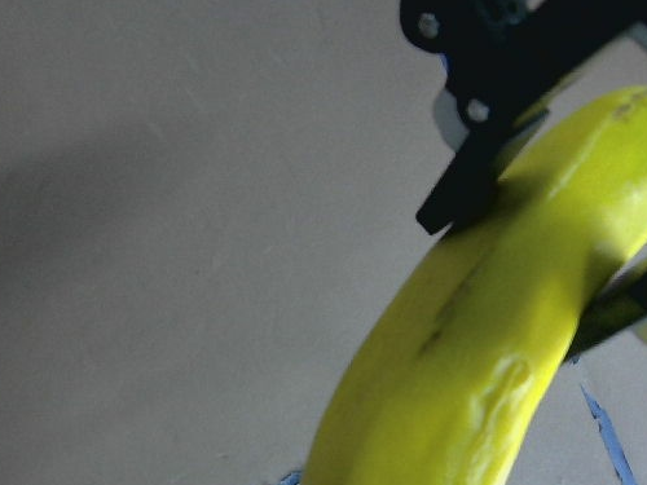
Query: If I drew a straight line from the spot at pixel (21, 261) to the spot at pixel (193, 480), how long would it be (cm)?
Result: ~12.7 centimeters
Query: How far does the spot at pixel (436, 10) sit from the spot at pixel (447, 237) (cm)?
Result: ~5.3 centimeters
Query: How far does the camera sit from the spot at pixel (447, 237) (cm)?
Result: ~14.9 centimeters
Query: Could you tell me how far apart the spot at pixel (467, 198) and the spot at pixel (413, 172) really are (cm)?
Result: ~18.9 centimeters
Query: Can you tell how far the spot at pixel (436, 10) is from the camera (cm)?
Result: ~12.4 centimeters
Query: In terms of distance from the camera, does the spot at pixel (511, 171) exceed the spot at pixel (21, 261)?
Result: no
Query: Which is farther away in this picture, the spot at pixel (413, 172) or the spot at pixel (193, 480)?
Result: the spot at pixel (413, 172)
Query: Depth reading at the spot at pixel (467, 198) (cm)?
Result: ~14.3 centimeters
